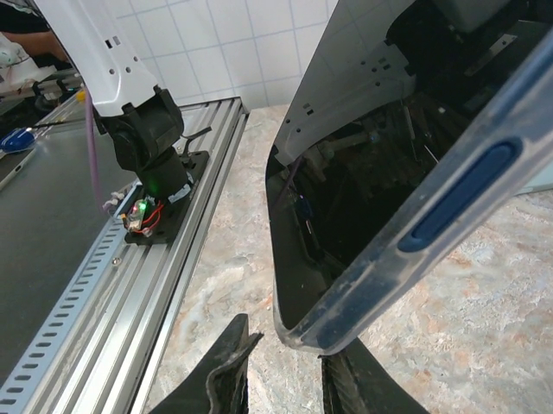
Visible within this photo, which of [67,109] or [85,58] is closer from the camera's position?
[85,58]

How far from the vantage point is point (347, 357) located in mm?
68

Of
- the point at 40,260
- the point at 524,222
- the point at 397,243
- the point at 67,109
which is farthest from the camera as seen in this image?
the point at 67,109

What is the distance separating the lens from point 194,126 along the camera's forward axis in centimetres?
66.3

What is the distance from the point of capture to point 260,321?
0.317m

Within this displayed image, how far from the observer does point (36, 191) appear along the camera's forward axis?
23.60 inches

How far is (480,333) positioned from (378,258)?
10.96 inches

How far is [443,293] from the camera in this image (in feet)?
0.985

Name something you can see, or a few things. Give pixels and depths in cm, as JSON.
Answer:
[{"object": "aluminium rail", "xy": [130, 285], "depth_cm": 38.6}, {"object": "cased phone", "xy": [346, 285], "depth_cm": 5.6}]

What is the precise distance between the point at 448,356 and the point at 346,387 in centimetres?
24.4

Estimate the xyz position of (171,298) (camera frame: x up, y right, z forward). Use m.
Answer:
(-0.097, -0.115, 0.358)

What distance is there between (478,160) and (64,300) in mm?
455

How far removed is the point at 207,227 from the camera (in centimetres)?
43.3

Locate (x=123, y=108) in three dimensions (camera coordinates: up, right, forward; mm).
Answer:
(111, -175, 376)

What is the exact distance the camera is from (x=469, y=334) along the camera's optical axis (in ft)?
0.887

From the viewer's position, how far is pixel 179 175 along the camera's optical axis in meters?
0.467

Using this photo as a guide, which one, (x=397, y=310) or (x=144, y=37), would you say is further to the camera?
(x=144, y=37)

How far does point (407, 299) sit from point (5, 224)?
60.3 cm
